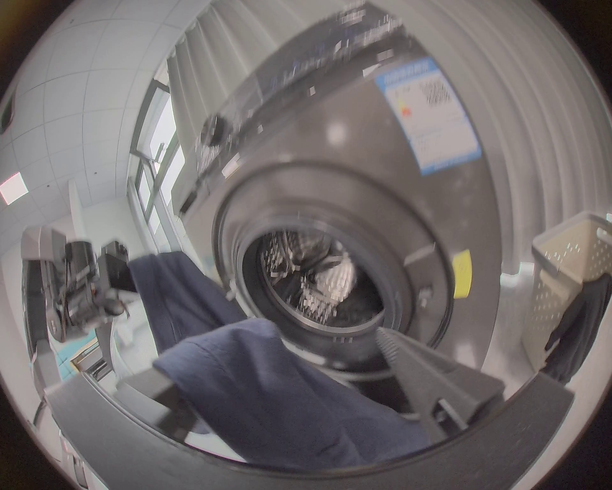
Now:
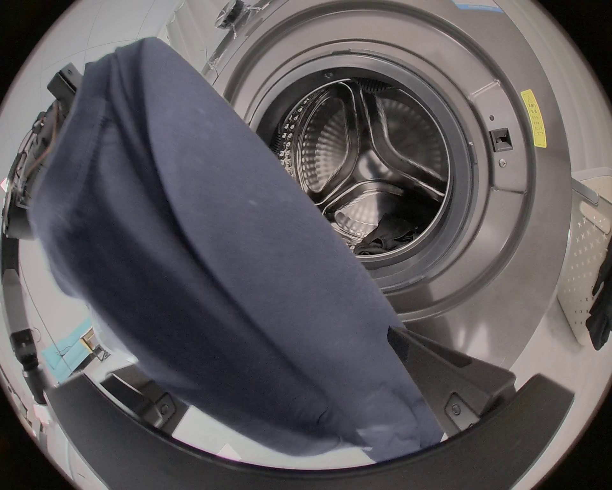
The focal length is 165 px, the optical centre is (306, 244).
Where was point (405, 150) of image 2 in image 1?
hidden
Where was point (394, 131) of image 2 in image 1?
hidden
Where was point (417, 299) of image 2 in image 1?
[366, 368]
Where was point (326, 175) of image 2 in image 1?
[307, 246]
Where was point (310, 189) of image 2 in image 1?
[295, 257]
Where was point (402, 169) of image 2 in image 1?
hidden
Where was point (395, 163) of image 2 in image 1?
hidden
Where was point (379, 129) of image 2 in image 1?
hidden
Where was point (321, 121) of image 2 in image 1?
hidden
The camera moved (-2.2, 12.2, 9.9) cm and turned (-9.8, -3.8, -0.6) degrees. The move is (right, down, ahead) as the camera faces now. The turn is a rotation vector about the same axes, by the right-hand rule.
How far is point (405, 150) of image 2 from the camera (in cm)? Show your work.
In image 1: hidden, so can't triangulate
Depth: about 34.0 cm
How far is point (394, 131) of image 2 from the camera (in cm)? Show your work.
In image 1: hidden, so can't triangulate
Depth: about 33.4 cm
